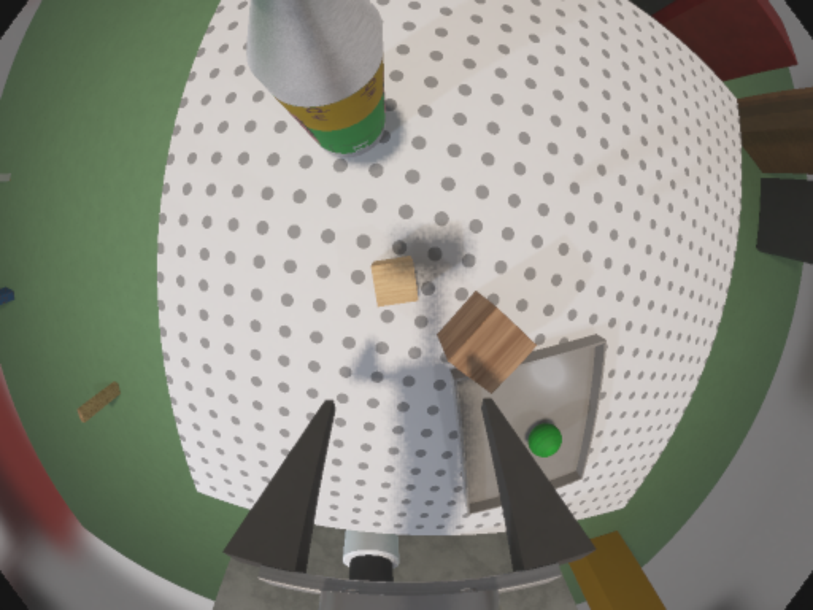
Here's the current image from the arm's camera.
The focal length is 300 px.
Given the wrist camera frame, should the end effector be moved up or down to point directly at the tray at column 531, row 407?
down
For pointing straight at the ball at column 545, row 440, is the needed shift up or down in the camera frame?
down
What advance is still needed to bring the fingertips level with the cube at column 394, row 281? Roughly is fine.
approx. 4 inches
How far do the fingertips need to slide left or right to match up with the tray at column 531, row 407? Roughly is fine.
right by 5 inches
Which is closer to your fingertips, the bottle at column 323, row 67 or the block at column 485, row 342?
the block
